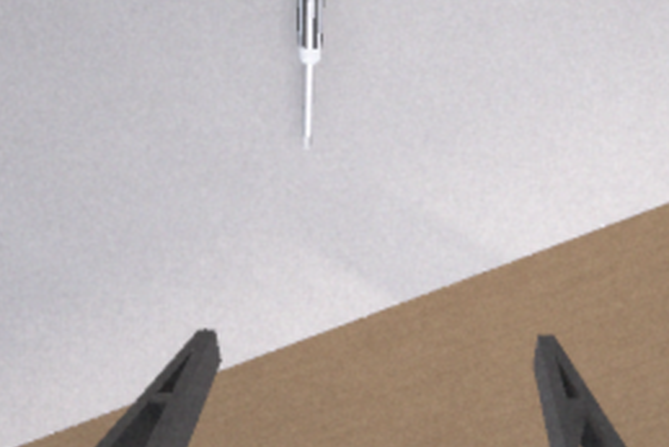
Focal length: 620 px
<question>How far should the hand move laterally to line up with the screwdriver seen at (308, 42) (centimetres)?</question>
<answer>Left by 5.8 cm</answer>
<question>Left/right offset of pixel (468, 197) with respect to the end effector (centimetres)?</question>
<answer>Right by 4.4 cm</answer>
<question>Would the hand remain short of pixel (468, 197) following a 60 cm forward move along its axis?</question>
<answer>No</answer>
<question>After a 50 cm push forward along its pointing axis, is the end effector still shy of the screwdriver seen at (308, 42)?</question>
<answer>No</answer>
